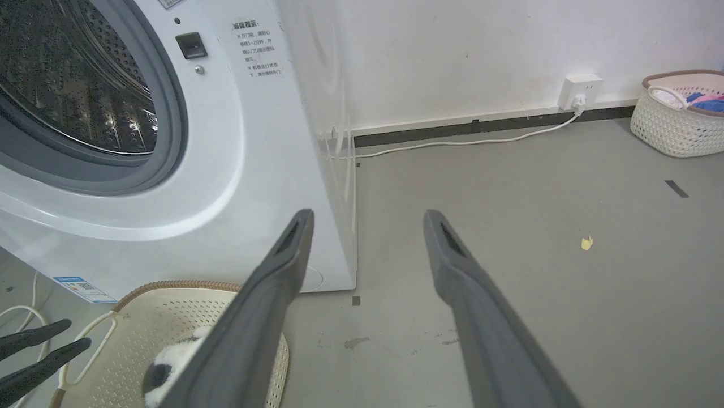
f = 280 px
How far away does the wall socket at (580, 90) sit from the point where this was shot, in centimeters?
roughly 77.9 cm
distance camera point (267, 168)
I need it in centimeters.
roughly 33.2 cm
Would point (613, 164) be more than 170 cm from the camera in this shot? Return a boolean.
false
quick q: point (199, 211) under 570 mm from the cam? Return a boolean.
true
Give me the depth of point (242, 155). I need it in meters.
roughly 0.321 m
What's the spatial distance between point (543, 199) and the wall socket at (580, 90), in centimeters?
roughly 37.9 cm
